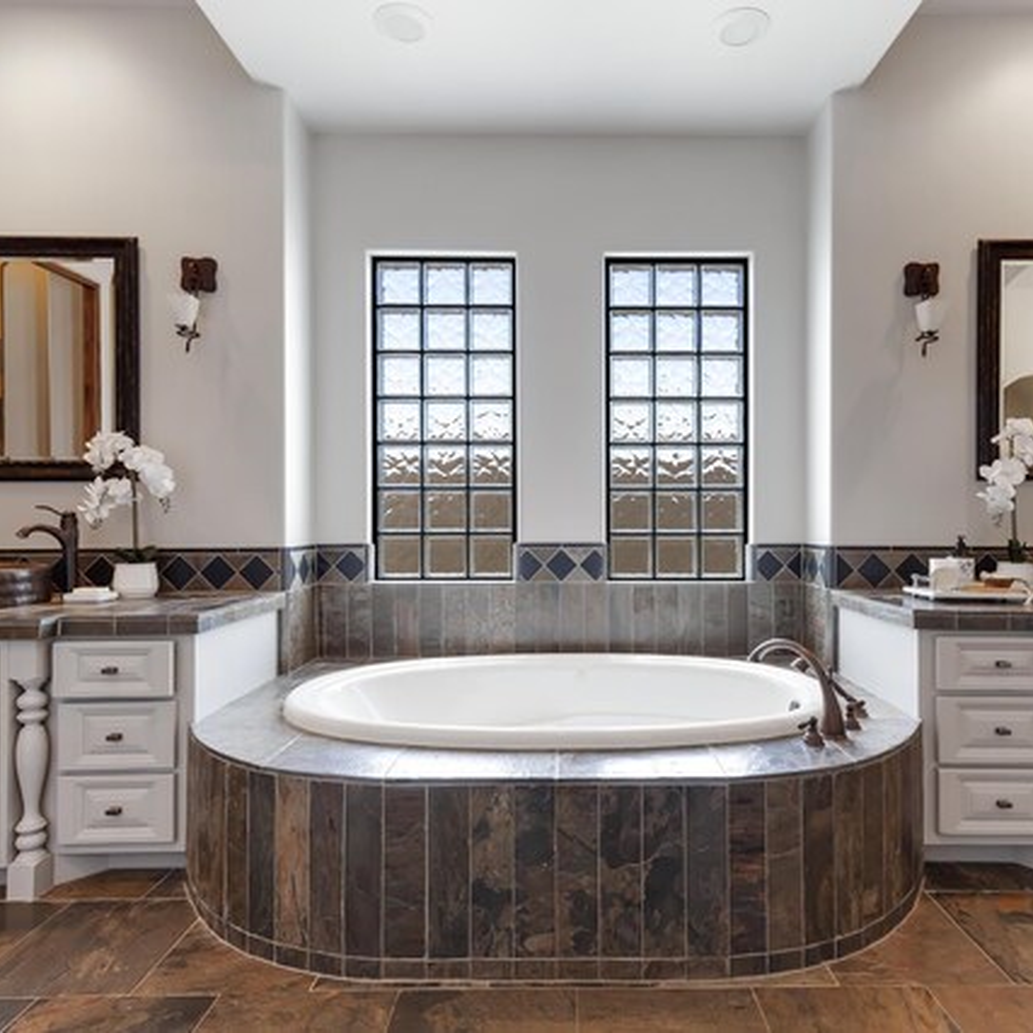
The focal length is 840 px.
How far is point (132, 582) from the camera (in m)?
2.889
